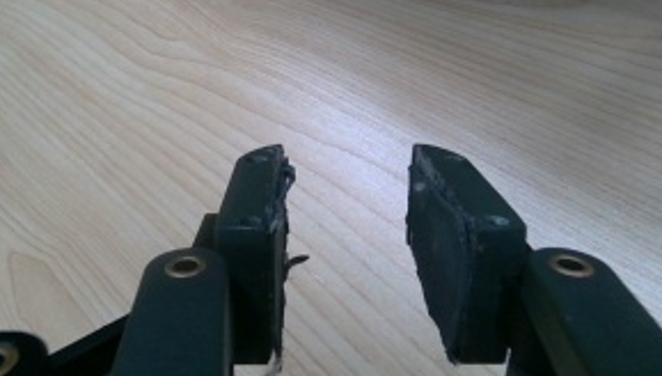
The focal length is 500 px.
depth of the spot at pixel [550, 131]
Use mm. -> 174mm
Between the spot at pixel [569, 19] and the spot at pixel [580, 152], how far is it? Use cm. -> 5.5cm
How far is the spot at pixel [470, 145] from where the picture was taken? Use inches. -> 7.1in
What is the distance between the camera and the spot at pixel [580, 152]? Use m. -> 0.168m
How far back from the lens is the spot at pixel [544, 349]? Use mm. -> 68mm
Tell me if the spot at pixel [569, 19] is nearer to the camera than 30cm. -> Yes
